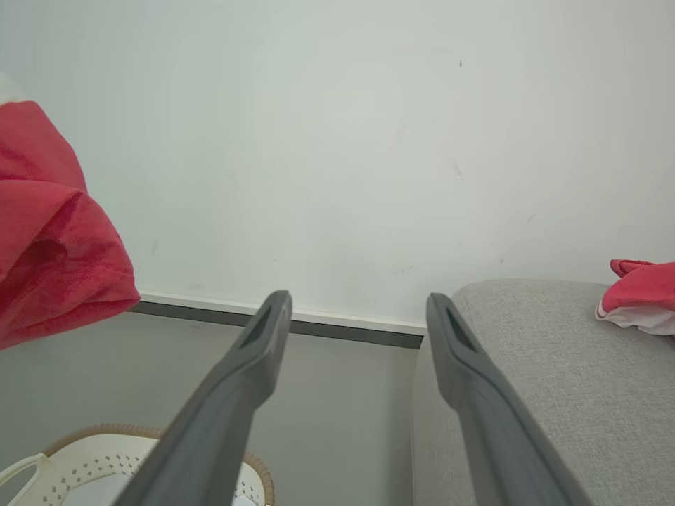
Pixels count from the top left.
Measured from the camera, point (425, 108) is 59 cm away.
Point (128, 39) sits 63 cm from the camera.
Relative to the camera, point (672, 256) sits at a depth of 61 cm.
In this image, the depth of point (318, 480) is roughly 52 cm.
Along the camera's viewing axis, point (124, 227) is 80 cm out.
In this image, the depth of point (141, 367) is roughly 74 cm.
The camera sees point (193, 179) at a depth of 72 cm.
